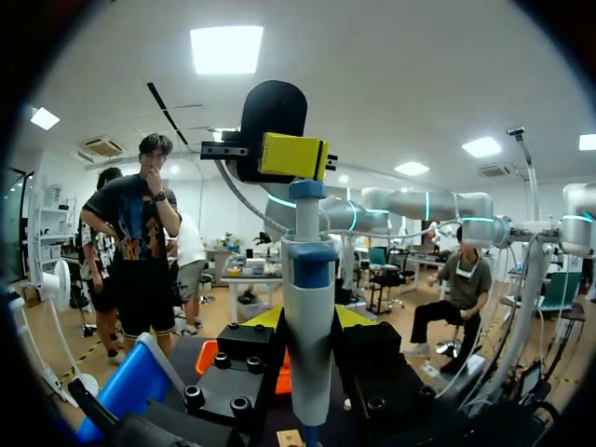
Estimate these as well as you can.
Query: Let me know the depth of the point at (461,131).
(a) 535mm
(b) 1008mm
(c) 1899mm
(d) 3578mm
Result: c
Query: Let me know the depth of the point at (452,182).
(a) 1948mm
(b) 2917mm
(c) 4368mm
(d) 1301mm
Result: c
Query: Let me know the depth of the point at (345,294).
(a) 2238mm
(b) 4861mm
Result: a
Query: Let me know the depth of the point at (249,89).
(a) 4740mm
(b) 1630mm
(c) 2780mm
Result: b
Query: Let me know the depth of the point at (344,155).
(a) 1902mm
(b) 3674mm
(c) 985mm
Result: b
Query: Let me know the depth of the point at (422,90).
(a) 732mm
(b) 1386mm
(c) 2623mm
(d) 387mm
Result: b
